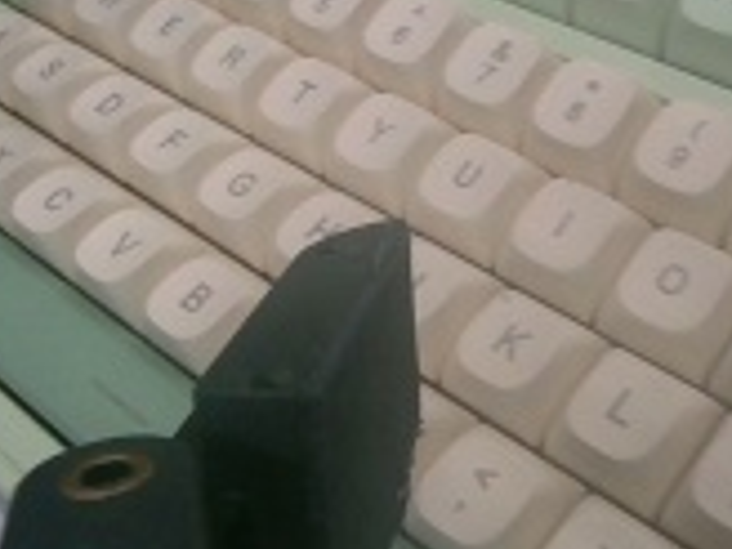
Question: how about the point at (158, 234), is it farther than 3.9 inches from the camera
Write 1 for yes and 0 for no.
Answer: 1

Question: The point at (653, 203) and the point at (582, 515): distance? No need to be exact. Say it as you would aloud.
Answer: Two inches

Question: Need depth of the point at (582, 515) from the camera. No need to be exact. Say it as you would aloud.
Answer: Four inches

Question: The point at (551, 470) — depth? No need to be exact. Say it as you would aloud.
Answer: Five inches

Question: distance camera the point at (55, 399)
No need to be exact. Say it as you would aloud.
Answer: Six inches

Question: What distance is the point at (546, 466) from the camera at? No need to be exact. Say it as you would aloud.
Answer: Five inches

